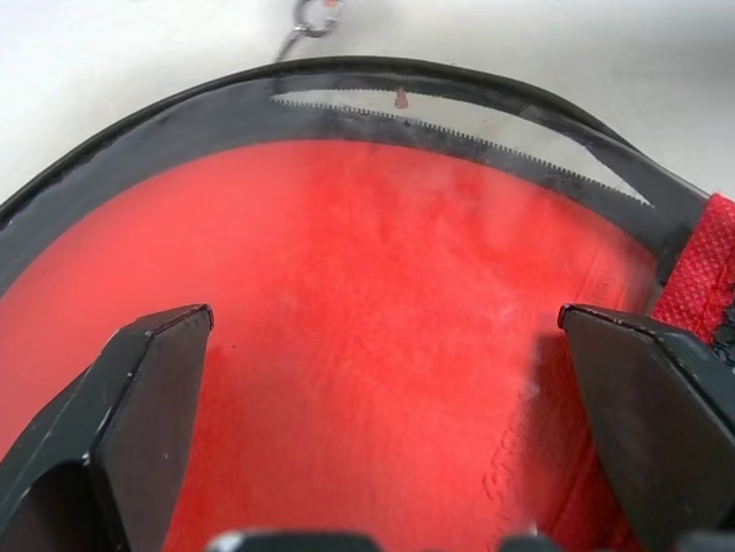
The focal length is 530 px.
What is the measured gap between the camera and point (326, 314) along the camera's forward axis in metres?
0.12

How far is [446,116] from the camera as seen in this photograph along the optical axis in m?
0.14

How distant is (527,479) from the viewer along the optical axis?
0.09m

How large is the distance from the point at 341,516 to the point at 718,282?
0.08 metres

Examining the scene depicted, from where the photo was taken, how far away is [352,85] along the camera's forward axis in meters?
0.14

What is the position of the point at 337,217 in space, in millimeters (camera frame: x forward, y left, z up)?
(129, 7, 14)

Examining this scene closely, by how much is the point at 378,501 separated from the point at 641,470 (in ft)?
0.14

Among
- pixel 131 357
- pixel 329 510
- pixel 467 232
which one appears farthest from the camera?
pixel 467 232

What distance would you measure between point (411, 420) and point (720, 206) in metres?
0.07

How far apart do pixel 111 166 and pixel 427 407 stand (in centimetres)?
10.3

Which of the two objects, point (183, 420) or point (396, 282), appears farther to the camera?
point (396, 282)

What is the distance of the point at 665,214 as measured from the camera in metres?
0.11

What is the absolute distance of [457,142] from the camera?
0.14 meters

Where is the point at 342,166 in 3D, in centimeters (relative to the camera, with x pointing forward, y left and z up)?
(13.7, 0.6, 2.8)

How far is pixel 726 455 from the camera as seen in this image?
0.205 feet

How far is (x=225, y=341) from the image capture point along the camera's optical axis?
0.11m

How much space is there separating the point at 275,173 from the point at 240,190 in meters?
0.01

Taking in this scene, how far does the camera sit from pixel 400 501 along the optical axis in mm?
94

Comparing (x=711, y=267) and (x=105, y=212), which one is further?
(x=105, y=212)

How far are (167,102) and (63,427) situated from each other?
0.355ft

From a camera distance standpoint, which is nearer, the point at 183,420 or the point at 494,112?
the point at 183,420

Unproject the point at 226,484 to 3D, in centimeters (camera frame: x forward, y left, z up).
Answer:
(9.6, 2.6, -3.8)

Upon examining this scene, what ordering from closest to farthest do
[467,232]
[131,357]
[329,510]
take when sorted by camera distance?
[131,357], [329,510], [467,232]
